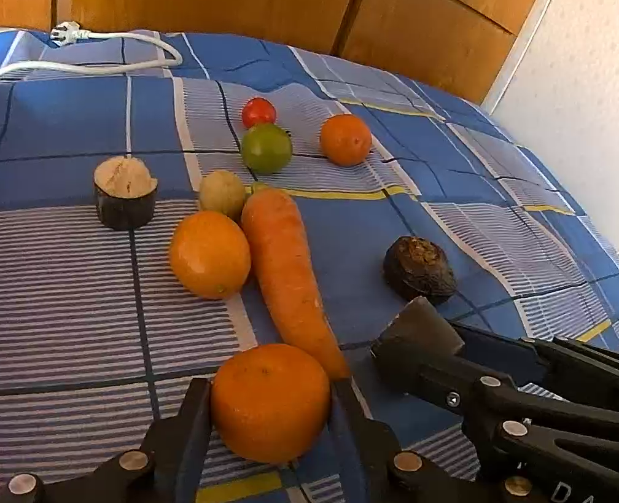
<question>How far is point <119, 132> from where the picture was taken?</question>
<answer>0.227 metres</answer>
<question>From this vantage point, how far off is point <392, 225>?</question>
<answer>0.245 metres</answer>
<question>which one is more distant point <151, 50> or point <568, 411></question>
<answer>Point <151, 50></answer>
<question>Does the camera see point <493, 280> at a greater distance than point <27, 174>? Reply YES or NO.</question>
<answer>YES</answer>
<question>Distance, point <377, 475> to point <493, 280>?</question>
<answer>0.193 metres</answer>
